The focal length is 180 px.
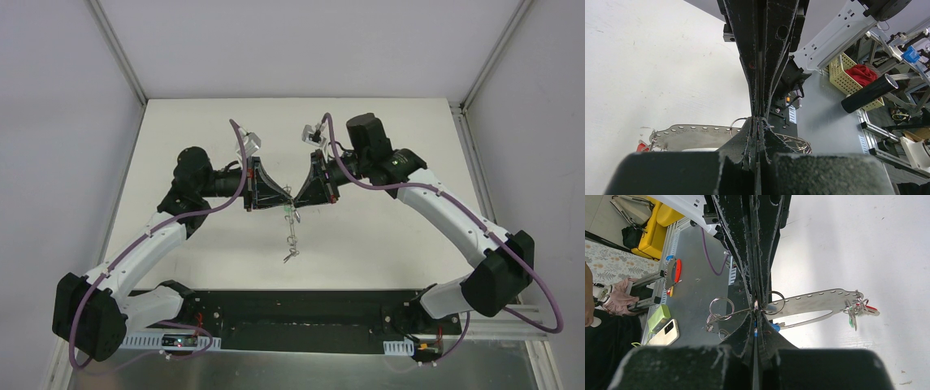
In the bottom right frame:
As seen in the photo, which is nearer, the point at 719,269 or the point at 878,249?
the point at 878,249

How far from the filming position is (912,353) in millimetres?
287

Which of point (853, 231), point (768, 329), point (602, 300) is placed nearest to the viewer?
point (768, 329)

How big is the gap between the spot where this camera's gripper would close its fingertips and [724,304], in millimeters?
406

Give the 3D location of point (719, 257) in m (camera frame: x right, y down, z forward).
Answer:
(-0.137, -0.131, 0.624)

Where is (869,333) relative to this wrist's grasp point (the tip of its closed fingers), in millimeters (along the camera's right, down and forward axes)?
(210, 55, 175)

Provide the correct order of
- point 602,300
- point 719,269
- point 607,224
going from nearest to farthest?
1. point 719,269
2. point 602,300
3. point 607,224

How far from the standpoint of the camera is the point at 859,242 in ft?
1.258

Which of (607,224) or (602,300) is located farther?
(607,224)

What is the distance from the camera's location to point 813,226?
46.0 centimetres

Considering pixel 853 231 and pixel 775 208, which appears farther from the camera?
pixel 853 231

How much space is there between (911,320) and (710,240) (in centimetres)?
64.1

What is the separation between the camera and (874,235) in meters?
0.373

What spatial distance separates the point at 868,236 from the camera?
0.379 metres

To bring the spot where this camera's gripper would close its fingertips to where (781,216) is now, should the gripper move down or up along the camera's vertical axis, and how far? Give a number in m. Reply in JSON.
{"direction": "up", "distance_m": 0.090}

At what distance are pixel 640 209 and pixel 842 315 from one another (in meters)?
2.728

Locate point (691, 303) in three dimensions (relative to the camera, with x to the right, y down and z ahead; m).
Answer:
(-0.235, 0.032, 0.625)

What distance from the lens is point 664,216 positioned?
2076 mm

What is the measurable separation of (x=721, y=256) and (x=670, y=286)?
274 millimetres

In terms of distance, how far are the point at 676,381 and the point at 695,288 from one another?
2.122ft

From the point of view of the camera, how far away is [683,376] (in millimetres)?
30

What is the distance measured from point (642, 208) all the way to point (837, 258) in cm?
267.0

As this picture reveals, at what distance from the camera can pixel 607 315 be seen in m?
0.868

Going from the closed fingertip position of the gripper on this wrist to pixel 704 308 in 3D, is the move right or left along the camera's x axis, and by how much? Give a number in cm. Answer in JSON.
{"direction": "left", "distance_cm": 17.4}

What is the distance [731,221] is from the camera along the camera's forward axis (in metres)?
0.119

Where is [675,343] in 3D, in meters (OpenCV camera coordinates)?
(-0.285, 0.169, 0.602)

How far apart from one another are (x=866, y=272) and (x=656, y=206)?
104.32 inches
